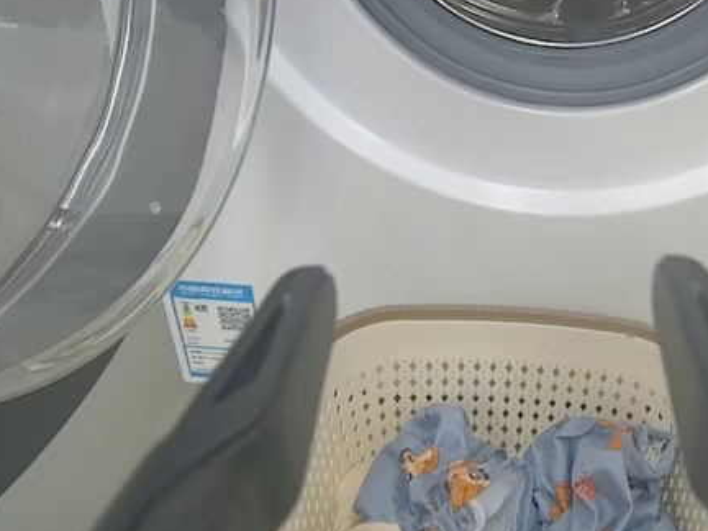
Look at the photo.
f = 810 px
The spot at pixel column 558, row 38 is how far from the camera? Answer in centimetres.
Maybe 51.7cm.

For this image, determine the depth of the spot at pixel column 444, row 104. Answer in centimetres.
Approximately 54.0cm.

Camera-to-spot at pixel column 99, row 431 range? Answer in centimetres.
Its depth is about 71.9cm.

Say whether the spot at pixel column 692, row 46 is located less than 100cm from the camera that shot this.
yes

Tell me how far into the scene the spot at pixel column 389, row 440 sits, measured from the camera. Answer in centimetres.
65.0cm from the camera.

